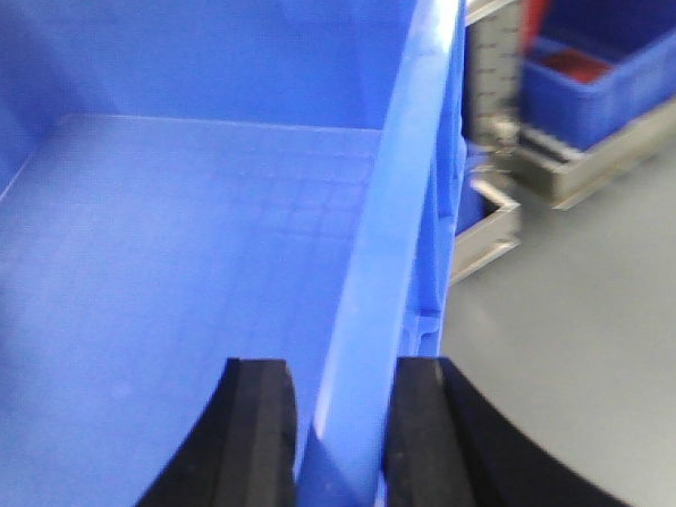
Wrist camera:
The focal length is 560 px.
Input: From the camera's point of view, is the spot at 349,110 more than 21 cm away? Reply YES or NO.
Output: YES
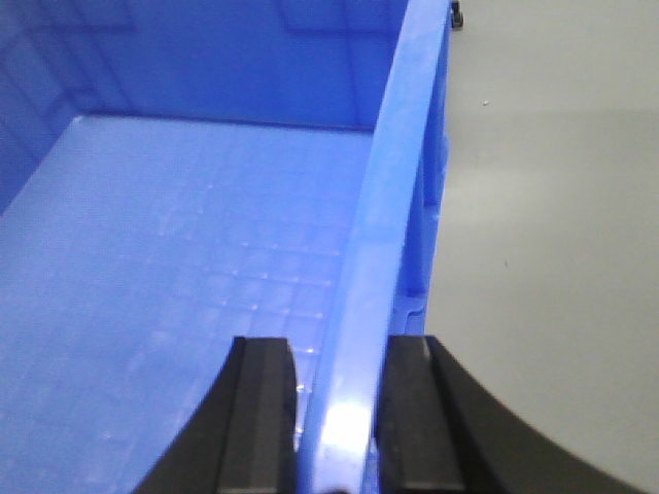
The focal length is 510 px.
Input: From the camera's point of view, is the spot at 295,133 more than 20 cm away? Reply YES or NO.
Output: YES
